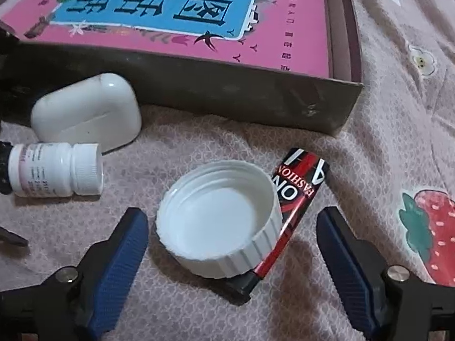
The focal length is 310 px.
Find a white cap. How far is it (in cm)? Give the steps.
Pixel: (218, 219)
Opposite edges: (164, 245), (277, 195)
Span in pixels = sqrt((277 - 164)^2 + (245 - 195)^2) = 124 px
Actual span ≈ 4.8 cm
Distance = focal length * actual span / span in pixels = 310 * 4.8 / 124 = 12.0 cm
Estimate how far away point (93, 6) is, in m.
0.221
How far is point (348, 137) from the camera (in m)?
0.159
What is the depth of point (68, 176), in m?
0.126
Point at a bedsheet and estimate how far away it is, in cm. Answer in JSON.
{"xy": [444, 140], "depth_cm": 17.4}
